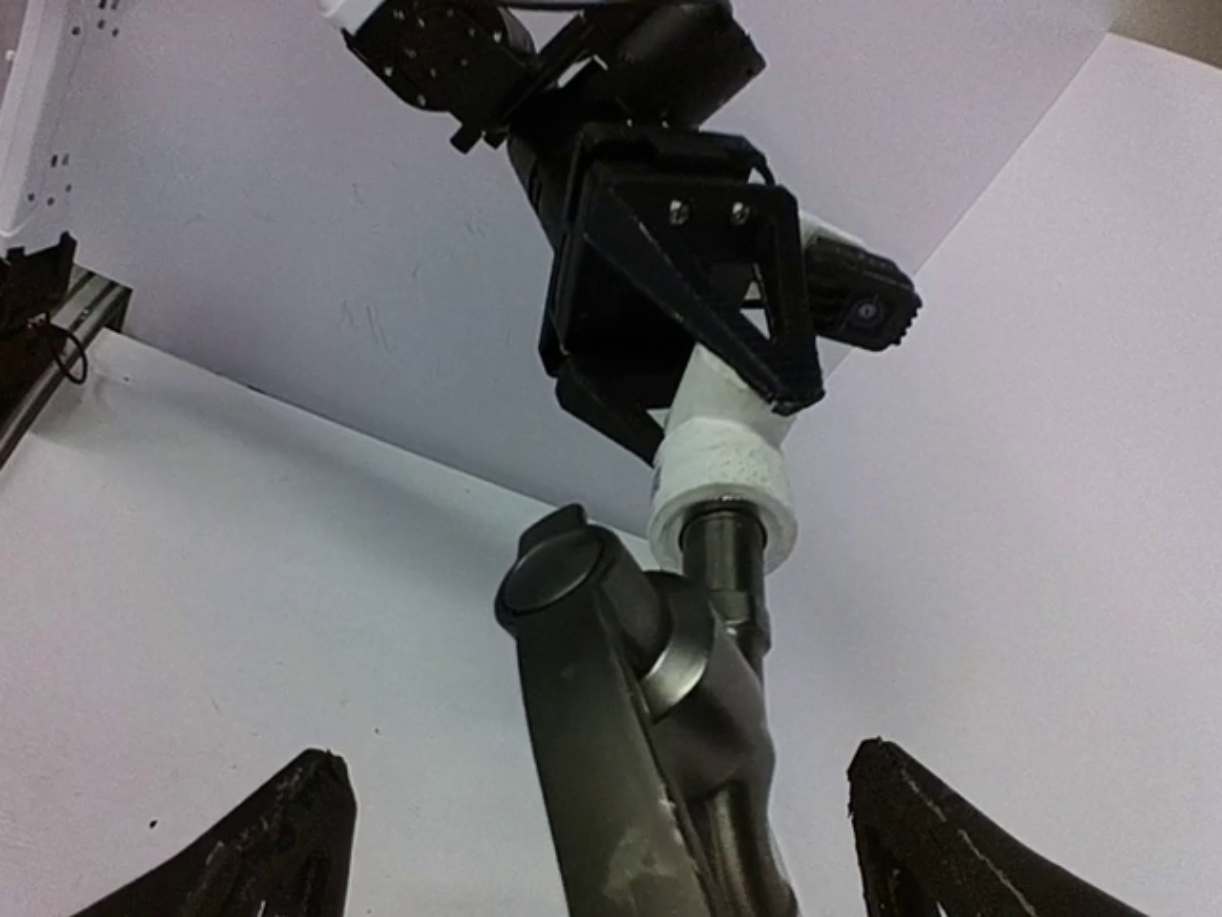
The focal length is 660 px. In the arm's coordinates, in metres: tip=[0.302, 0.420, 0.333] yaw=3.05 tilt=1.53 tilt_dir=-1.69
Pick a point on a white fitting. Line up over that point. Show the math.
White fitting: at (726, 469)
Where the gripper would land: (611, 789)
Offset right in the image ≈ 0.015 m
Offset up in the image ≈ 0.075 m
Image right, in the arm's axes = (cos(yaw), sin(yaw)) = (cos(3.05), sin(3.05)) = (-0.996, 0.091)
Image up, in the arm's axes = (-sin(yaw), cos(yaw)) = (-0.091, -0.996)
Move = offset right × image right + offset up × image up = 0.015 × (-0.996, 0.091) + 0.075 × (-0.091, -0.996) = (-0.022, -0.073) m
New position = tip + move = (0.302, 0.420) + (-0.022, -0.073) = (0.280, 0.347) m
Distance to move = √((-0.022)² + (-0.073)²) = 0.076 m
Already lined up (within 0.02 m)? 0.076 ≥ 0.02, so no
